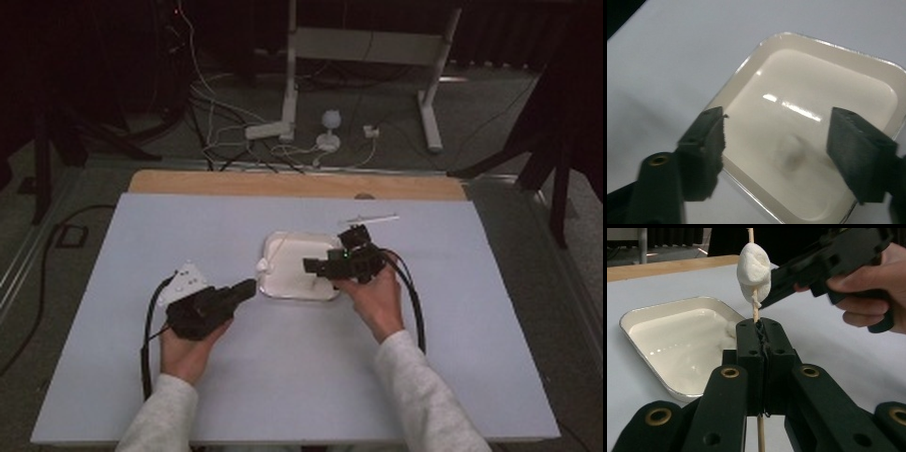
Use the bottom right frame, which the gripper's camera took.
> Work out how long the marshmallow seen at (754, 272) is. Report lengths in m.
0.026 meters.
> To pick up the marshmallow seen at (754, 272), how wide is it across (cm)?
1.5 centimeters.
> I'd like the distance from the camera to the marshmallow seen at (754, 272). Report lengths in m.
0.094 meters.
